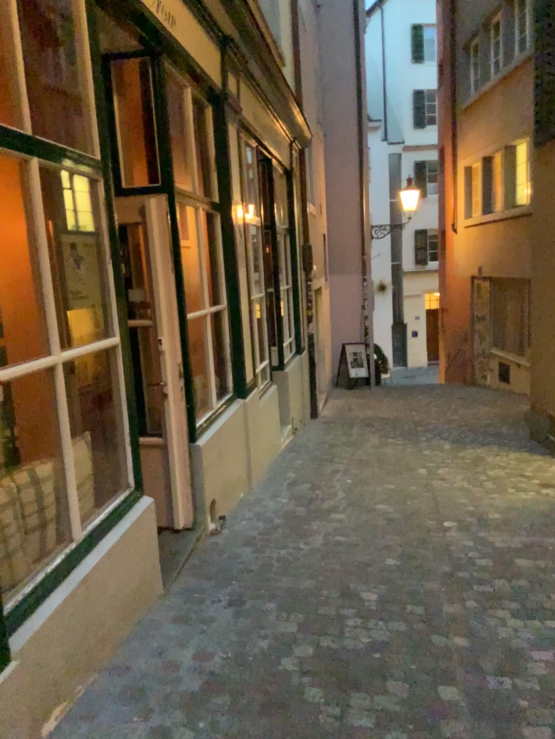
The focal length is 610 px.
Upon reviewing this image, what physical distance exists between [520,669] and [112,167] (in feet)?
9.14

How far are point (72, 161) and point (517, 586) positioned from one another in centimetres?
293

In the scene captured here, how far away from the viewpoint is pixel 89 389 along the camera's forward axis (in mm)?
2701

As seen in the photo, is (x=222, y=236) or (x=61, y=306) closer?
(x=61, y=306)

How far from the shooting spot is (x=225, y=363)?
4.72m

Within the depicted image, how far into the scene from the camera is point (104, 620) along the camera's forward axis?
2.45m

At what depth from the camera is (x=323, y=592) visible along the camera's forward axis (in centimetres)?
311

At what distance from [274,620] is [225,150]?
3.56 meters

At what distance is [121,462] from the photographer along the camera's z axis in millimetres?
2949

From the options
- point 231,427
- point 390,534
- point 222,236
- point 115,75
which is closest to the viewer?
point 115,75

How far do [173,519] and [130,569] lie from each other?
1108 mm

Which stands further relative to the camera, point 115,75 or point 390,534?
point 390,534

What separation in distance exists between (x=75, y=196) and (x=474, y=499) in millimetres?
3564

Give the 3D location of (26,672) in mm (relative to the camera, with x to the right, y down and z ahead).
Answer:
(-800, 996, 1948)

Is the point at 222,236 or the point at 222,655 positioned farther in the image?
the point at 222,236

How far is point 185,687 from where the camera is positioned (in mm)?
2270

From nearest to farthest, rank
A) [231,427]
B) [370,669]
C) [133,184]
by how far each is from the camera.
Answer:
[370,669]
[133,184]
[231,427]

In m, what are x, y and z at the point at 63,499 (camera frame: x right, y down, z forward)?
(-0.83, 0.54, 2.37)

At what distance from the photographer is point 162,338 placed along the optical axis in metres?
3.62

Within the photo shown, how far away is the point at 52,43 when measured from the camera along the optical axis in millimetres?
2527

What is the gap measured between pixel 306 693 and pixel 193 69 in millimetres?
3729

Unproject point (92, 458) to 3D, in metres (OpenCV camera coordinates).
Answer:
(-0.82, 0.43, 2.71)

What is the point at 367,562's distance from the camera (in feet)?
11.4
